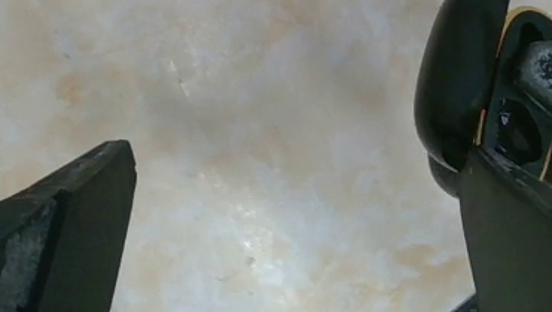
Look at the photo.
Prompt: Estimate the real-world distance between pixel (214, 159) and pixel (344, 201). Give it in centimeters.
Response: 7.9 centimeters

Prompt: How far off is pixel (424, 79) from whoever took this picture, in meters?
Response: Depth: 0.160 meters.

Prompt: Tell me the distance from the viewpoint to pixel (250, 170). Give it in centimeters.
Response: Roughly 33.2 centimeters.

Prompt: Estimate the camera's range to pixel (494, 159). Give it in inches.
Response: 5.3 inches, roughly.

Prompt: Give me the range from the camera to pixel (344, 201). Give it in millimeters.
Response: I'd estimate 358 millimeters.

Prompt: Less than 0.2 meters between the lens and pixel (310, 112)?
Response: No.

